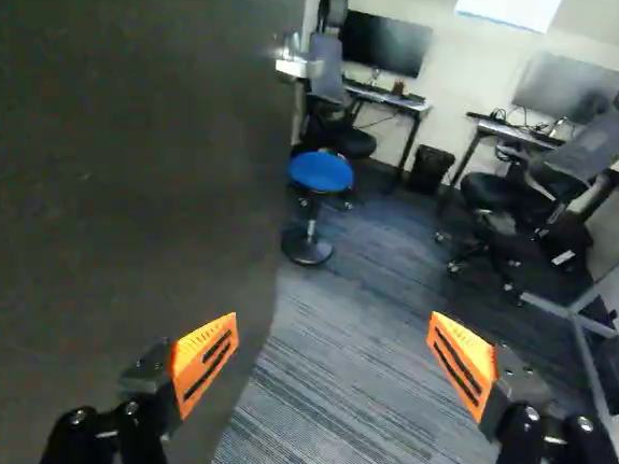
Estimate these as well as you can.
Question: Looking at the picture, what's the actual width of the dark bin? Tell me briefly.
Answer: About 0.31 m, judging by the image.

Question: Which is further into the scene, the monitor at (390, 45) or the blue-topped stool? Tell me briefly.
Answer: The monitor is deeper.

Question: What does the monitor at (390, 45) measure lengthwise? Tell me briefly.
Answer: Around 0.79 m, longest side.

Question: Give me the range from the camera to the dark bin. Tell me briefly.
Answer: It's roughly 2.46 m from the lens.

